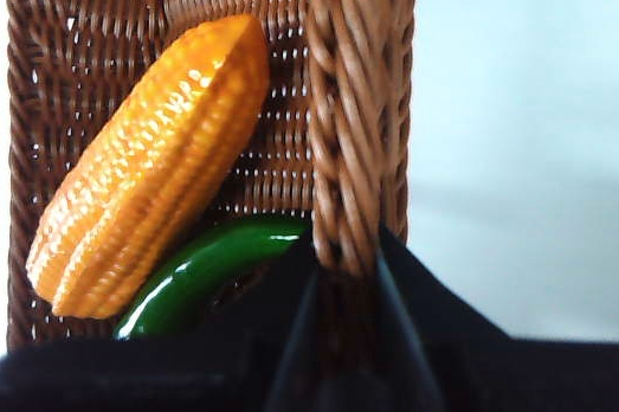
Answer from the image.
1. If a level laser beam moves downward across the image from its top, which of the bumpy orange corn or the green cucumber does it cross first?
The bumpy orange corn.
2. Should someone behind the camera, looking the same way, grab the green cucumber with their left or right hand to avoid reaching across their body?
Left.
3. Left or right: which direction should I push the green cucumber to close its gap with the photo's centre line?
Right.
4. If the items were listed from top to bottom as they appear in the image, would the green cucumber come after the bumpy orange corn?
Yes.
